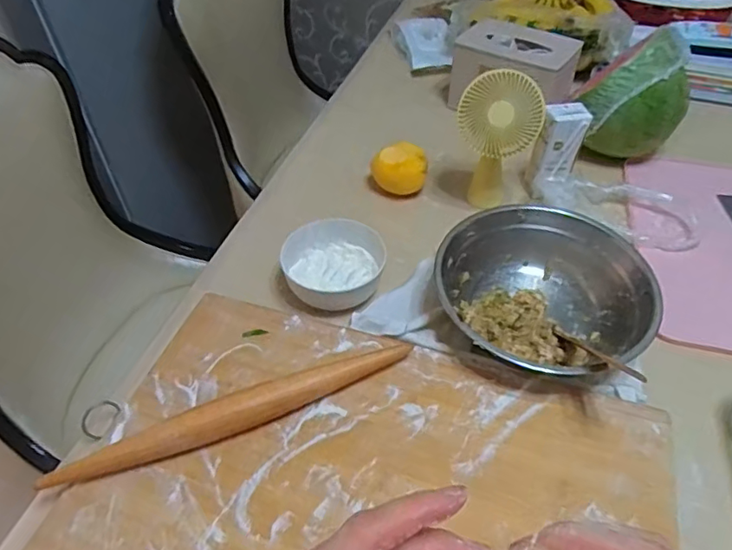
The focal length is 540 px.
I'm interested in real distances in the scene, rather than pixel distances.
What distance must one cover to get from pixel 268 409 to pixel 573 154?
0.472m

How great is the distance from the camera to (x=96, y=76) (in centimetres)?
102.7

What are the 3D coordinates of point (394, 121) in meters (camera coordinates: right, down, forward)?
(0.049, -0.261, 0.918)

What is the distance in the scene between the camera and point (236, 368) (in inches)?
20.11

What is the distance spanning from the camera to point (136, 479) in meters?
0.443

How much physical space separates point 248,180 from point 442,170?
48.5cm

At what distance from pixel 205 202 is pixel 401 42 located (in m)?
0.646

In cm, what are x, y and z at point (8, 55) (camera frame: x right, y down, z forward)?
(-46.2, -28.4, 70.2)

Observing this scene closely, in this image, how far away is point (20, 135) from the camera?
743 mm

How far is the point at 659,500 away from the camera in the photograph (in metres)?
0.420

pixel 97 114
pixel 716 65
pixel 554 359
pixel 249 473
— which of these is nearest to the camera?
pixel 249 473

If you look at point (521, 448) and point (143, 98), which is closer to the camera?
point (521, 448)

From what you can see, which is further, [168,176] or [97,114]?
[168,176]

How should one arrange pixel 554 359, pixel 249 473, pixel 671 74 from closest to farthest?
pixel 249 473 → pixel 554 359 → pixel 671 74

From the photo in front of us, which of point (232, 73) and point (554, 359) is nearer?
point (554, 359)

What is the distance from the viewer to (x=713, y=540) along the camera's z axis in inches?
16.41

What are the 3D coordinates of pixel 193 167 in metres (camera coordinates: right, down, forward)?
(-0.416, -0.258, 1.305)

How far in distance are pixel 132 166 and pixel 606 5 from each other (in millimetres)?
990

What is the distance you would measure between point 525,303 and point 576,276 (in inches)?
2.84

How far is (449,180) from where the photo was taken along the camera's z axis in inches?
28.64

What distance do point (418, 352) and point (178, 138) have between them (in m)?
0.957

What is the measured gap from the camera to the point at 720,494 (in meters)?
0.439

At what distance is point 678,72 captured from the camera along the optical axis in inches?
26.41
